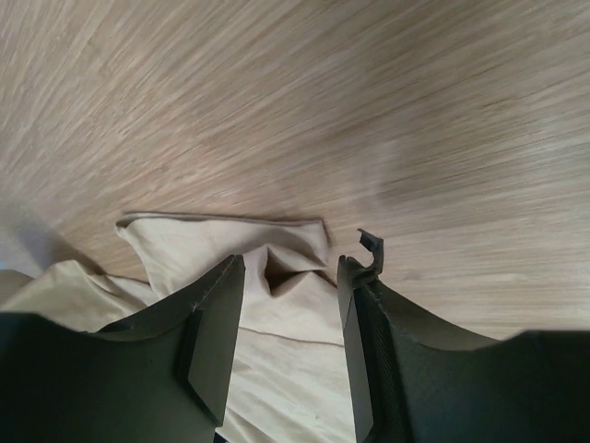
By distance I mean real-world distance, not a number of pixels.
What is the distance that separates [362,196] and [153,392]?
0.383ft

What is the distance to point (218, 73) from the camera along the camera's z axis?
151 mm

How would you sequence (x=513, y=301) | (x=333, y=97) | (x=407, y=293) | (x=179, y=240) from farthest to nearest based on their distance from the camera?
(x=179, y=240) → (x=407, y=293) → (x=513, y=301) → (x=333, y=97)

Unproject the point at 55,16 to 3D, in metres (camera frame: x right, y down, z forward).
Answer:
(-0.118, -0.100, 0.175)

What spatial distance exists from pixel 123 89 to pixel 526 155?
0.184 m

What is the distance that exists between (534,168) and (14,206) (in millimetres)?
470

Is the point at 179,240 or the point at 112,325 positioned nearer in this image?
the point at 112,325

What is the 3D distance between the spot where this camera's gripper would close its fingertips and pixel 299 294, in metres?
0.069

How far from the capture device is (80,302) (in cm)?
39.1

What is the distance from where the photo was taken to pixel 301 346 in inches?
10.74

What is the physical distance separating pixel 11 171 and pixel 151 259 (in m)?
0.169

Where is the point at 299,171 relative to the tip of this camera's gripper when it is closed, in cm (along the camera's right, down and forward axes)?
(0.4, -4.1, 1.6)

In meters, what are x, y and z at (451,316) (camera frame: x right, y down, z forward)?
(0.077, 0.047, 0.179)

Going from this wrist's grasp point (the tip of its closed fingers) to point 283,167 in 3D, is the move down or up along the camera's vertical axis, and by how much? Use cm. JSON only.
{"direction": "up", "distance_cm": 4.3}

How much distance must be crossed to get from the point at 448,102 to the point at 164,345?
10.8 cm

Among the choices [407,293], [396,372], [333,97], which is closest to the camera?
[396,372]

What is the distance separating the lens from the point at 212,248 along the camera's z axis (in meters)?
0.240

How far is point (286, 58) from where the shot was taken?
13.2 centimetres

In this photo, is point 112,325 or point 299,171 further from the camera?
point 299,171

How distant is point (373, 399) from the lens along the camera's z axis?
0.287 feet

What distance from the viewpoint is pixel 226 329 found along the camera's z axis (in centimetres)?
11.3

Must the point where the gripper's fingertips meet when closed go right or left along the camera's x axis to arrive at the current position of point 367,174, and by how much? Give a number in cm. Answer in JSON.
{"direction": "right", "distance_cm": 3.2}

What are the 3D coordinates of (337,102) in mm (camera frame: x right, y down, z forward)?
(15, -44, 134)

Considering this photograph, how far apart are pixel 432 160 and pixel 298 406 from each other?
32.6cm

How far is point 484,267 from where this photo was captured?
0.151 metres

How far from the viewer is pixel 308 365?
0.288 metres

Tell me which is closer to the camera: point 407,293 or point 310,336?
point 407,293
